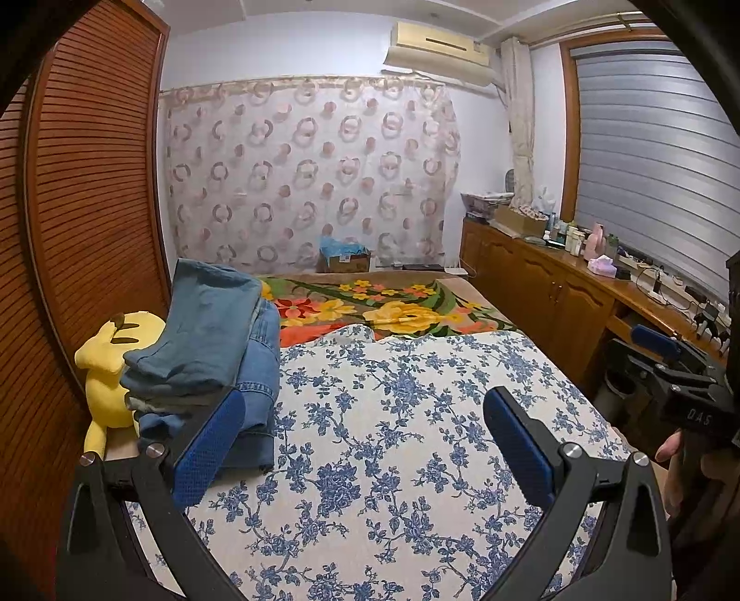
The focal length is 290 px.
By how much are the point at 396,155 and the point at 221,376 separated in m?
2.06

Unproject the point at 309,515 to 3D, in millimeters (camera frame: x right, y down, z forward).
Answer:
(-51, 198, 221)

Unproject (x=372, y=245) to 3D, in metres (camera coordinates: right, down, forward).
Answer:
(0.074, -0.493, 2.132)

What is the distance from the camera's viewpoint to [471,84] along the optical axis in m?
1.65

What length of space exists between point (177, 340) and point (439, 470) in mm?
327

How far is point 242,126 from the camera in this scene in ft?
5.08

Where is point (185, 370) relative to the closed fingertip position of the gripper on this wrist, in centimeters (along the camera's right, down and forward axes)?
(-16.5, 2.1, 9.6)

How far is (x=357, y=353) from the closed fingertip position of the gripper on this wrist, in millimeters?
339

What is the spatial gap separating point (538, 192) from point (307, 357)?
2166 millimetres

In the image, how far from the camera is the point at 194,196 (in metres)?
1.69

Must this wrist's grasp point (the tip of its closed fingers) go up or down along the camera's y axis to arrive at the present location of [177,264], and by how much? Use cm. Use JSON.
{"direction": "up", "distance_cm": 9.7}

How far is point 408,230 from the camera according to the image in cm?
212.7

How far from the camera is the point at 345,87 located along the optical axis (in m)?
1.57

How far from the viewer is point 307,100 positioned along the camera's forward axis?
156.5 cm

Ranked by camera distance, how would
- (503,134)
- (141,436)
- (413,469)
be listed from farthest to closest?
(503,134) → (413,469) → (141,436)

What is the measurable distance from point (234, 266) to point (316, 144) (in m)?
1.07

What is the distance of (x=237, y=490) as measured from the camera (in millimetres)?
234

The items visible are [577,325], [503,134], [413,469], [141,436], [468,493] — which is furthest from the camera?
[503,134]

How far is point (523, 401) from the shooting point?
36.3cm

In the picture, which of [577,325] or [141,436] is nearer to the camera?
[141,436]

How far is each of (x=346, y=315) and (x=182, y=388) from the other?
34.90 inches

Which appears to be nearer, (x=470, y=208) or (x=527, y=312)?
(x=527, y=312)

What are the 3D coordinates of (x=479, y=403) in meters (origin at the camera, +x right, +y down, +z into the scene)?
(0.166, 0.131, 0.366)

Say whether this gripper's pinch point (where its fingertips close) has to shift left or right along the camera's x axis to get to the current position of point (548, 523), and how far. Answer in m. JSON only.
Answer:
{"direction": "right", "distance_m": 0.041}

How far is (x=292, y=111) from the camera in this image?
158.5cm

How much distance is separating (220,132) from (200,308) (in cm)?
189.7
